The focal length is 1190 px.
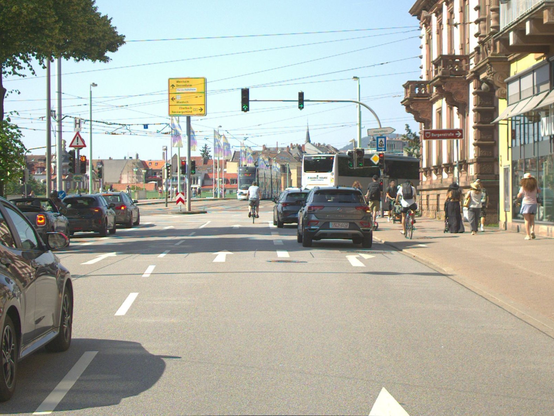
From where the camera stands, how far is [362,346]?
1130 cm

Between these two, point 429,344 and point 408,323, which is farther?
point 408,323

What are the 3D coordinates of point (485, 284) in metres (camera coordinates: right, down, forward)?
(3.27, 1.19, 18.67)

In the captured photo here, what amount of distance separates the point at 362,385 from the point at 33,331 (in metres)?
2.55

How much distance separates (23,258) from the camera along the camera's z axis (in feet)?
29.5

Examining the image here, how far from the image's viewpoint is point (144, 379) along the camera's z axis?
30.7 feet

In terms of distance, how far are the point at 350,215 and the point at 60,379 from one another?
20.4 meters

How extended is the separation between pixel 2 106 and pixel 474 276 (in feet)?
79.9

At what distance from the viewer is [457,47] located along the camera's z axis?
50.6 meters

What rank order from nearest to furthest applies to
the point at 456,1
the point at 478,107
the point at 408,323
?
1. the point at 408,323
2. the point at 478,107
3. the point at 456,1

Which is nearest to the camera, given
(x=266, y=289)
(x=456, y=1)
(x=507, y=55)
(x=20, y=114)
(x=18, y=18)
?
(x=266, y=289)

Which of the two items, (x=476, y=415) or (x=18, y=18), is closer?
(x=476, y=415)

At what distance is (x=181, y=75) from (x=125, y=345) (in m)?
61.0

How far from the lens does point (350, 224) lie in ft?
96.7

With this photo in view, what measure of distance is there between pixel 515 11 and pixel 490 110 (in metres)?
11.5

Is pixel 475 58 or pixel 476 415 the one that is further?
pixel 475 58

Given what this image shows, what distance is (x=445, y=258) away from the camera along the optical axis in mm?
24696

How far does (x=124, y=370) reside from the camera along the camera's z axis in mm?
9889

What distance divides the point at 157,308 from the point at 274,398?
6.28 m

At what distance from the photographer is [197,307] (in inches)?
577

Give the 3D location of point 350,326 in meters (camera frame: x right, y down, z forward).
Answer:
(0.80, 1.27, 12.92)

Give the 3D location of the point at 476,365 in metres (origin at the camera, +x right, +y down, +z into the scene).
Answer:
(1.73, 1.35, 10.30)

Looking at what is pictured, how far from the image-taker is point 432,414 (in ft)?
26.4
